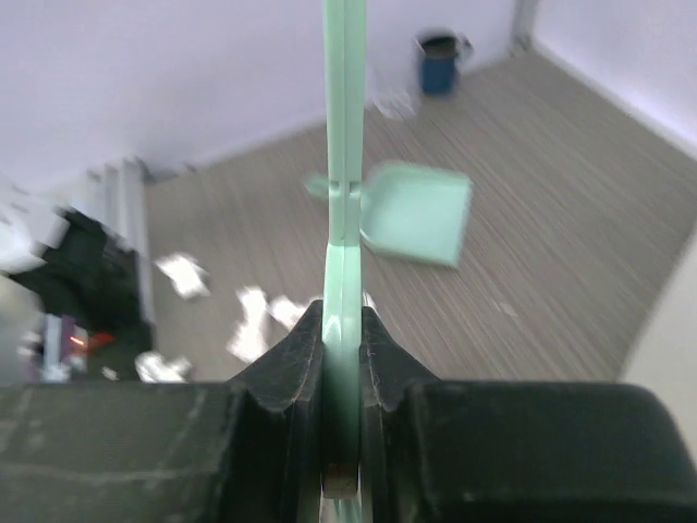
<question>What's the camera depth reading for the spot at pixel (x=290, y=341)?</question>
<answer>About 10.7 cm</answer>
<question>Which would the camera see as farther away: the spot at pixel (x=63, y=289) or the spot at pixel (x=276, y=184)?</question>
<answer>The spot at pixel (x=276, y=184)</answer>
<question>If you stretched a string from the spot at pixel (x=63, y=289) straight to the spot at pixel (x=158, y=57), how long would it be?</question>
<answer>About 38.5 cm</answer>
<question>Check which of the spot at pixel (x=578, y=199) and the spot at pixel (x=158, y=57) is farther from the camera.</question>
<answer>The spot at pixel (x=158, y=57)</answer>
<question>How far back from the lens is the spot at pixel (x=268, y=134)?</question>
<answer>About 76.6 cm</answer>
